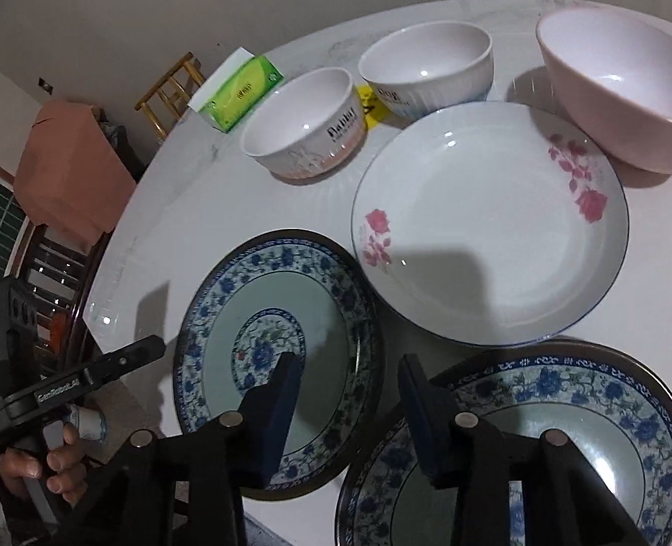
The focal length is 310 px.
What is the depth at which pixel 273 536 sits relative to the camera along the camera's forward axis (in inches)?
6.91

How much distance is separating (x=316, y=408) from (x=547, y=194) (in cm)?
19.9

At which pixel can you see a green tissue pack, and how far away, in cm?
(245, 91), 40.9 cm

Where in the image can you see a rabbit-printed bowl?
[303, 132]

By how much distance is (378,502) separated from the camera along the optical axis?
131mm

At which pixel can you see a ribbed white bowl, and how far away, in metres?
[429, 61], 0.236 metres

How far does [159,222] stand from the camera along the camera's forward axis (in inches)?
17.24

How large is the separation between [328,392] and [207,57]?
1.60 metres

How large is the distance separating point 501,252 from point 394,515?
16.2 centimetres

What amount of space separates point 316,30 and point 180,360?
123.5 cm

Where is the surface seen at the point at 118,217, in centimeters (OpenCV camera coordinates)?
(-159.8, -41.4, 183.6)

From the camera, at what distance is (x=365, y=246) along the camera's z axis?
0.615 ft

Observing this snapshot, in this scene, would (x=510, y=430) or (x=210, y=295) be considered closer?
(x=510, y=430)

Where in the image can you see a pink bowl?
[640, 96]

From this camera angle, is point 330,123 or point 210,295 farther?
point 210,295

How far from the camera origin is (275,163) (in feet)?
0.77

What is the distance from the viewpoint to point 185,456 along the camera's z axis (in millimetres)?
65

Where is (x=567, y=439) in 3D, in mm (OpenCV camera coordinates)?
(64, 46, 59)

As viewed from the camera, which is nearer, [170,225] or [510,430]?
[510,430]

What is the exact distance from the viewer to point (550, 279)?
5.54 inches

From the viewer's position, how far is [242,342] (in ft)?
0.77

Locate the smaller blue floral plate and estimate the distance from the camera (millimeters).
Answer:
[303,293], 220 millimeters
